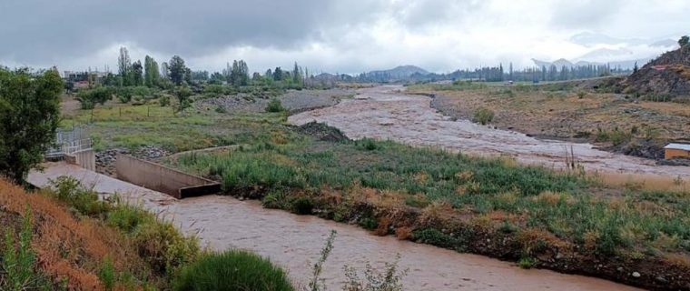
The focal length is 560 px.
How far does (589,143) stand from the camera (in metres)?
37.4

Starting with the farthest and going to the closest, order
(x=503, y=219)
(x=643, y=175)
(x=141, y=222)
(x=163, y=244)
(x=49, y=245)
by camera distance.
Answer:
1. (x=643, y=175)
2. (x=503, y=219)
3. (x=141, y=222)
4. (x=163, y=244)
5. (x=49, y=245)

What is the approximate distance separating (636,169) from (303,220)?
1879 centimetres

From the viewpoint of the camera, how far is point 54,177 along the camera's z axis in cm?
1838

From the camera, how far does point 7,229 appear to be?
669 centimetres

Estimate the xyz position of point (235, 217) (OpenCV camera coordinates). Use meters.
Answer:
(-3.21, 2.12, 16.31)

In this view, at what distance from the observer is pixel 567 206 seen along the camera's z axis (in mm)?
14430

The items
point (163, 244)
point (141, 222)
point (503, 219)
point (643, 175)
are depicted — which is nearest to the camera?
point (163, 244)

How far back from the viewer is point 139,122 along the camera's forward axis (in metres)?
41.1

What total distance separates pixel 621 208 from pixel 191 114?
147ft

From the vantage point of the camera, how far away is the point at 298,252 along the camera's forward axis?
1284 cm

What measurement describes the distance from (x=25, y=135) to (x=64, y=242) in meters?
7.67

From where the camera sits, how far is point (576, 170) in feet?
77.2

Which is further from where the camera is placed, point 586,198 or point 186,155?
point 186,155

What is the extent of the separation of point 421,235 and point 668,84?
60.4 metres

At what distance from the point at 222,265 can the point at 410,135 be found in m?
35.8

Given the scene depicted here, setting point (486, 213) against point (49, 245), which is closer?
point (49, 245)

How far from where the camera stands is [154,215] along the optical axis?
12.6 m

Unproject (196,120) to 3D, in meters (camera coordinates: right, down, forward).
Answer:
(-11.88, -2.00, 44.44)

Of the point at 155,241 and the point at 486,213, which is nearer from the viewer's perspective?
the point at 155,241

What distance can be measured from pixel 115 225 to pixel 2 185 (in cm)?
210

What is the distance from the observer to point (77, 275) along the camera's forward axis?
6297 millimetres

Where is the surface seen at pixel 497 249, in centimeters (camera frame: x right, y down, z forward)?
(347, 235, 1258)
